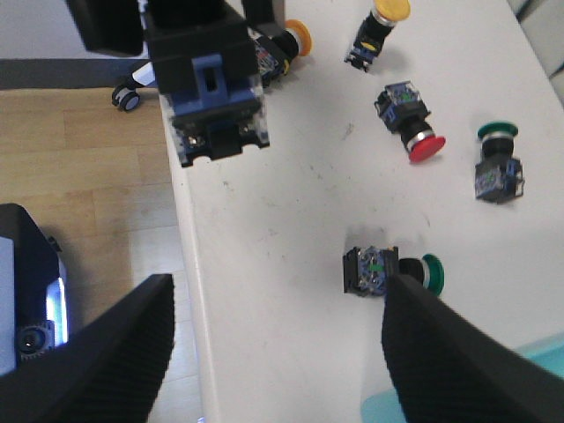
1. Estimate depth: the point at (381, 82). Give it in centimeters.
The point at (381, 82) sits about 47.2 centimeters away.
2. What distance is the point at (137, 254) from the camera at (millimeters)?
Depth: 1080 millimeters.
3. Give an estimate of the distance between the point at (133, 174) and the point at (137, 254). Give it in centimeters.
I'd say 22.2 centimeters.
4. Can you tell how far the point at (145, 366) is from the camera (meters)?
Somewhere near 0.093 meters.
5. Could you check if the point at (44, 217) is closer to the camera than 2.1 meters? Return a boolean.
True
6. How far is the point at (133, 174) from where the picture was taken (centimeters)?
It's 116.4 centimeters away.
